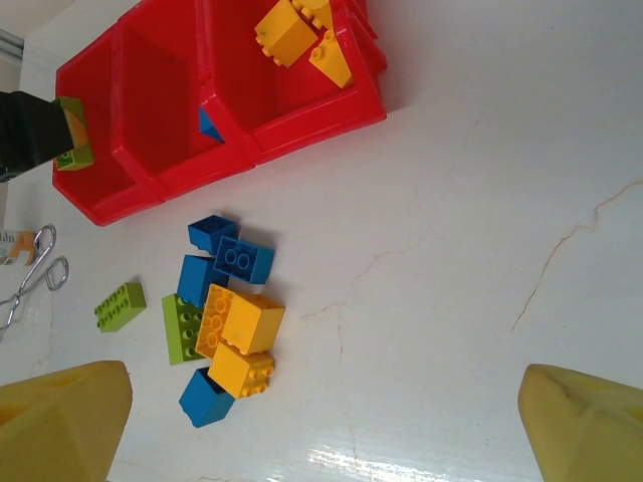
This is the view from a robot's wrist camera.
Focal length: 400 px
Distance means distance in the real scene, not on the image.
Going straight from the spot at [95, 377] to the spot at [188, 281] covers 28.4 centimetres.
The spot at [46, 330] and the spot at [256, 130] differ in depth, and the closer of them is the spot at [256, 130].
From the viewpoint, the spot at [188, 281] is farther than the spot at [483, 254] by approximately 10.0 centimetres.
